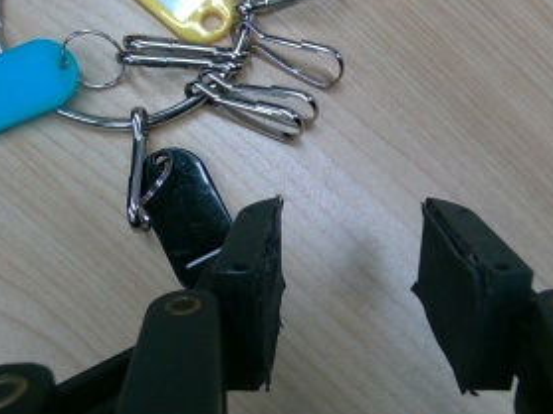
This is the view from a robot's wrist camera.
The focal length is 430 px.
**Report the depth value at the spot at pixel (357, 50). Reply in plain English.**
14.5 centimetres.

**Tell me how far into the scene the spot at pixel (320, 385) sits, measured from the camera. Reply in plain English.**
The depth is 12.7 centimetres.

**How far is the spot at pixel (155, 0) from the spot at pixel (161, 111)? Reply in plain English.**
I get 3.9 centimetres.

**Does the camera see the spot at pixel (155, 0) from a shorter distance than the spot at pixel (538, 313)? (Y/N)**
N

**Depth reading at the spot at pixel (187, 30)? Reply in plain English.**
14.3 centimetres, roughly.

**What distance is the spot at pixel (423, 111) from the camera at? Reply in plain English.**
Roughly 14.1 centimetres.

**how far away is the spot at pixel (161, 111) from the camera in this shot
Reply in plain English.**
That's 13.7 centimetres.

